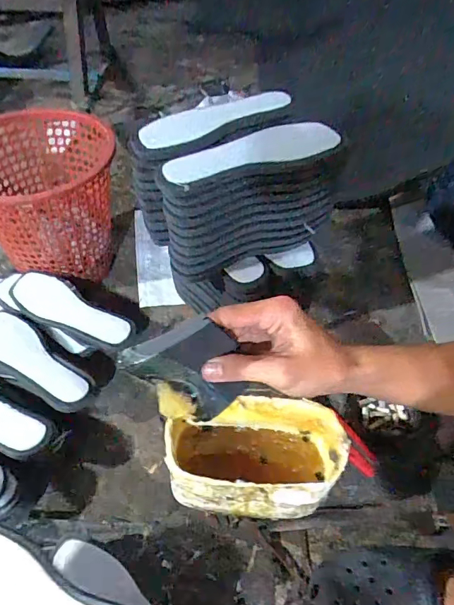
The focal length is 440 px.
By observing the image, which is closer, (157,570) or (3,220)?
(157,570)

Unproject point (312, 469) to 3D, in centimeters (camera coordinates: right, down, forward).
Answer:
(11.0, 21.7, 55.8)

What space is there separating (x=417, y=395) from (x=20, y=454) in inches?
17.54

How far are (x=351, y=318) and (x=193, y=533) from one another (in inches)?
18.18

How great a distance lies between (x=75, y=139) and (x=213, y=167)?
1.218 feet

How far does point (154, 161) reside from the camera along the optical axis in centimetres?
57.9

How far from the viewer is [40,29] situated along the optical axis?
4.488ft

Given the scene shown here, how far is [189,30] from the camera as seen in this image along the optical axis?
1.28 meters

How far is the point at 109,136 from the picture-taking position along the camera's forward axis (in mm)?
780

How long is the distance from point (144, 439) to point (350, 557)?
0.31 m

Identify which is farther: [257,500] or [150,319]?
[150,319]

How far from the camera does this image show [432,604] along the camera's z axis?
452 millimetres

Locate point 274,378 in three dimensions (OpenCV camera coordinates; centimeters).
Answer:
(3.5, 5.8, 33.0)

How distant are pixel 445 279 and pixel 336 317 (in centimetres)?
21.9

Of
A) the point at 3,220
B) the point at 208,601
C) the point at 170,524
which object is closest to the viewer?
the point at 208,601

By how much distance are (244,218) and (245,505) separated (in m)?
0.37

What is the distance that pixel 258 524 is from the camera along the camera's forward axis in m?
0.54

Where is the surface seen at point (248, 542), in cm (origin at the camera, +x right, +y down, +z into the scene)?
(2.8, 30.2, 52.3)

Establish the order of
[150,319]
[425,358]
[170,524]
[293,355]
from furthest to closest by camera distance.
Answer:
1. [150,319]
2. [170,524]
3. [425,358]
4. [293,355]

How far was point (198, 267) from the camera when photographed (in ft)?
2.08

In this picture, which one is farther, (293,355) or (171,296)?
(171,296)

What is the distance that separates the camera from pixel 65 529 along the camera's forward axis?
1.683ft

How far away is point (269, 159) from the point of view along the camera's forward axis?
0.56 meters
